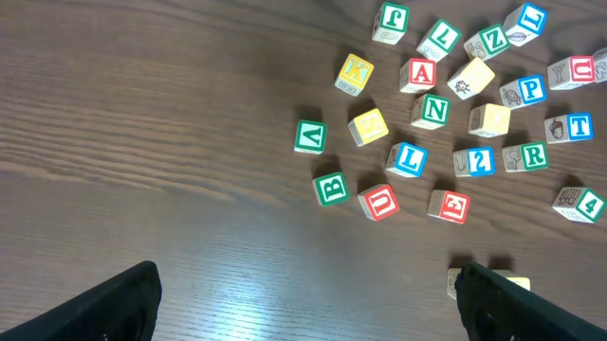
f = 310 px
What gripper opening do I need for the yellow block near (477, 74)?
Answer:
about 3.1cm
How wide does the hand have to open to take the yellow cube near (367, 126)?
Answer:
about 3.7cm
How wide do my fingers need to spread to hold the red-lettered cube near (377, 200)?
Answer:
about 3.5cm
The yellow cube near (367, 126) from the yellow block near (477, 74), distance?
Answer:
about 14.0cm
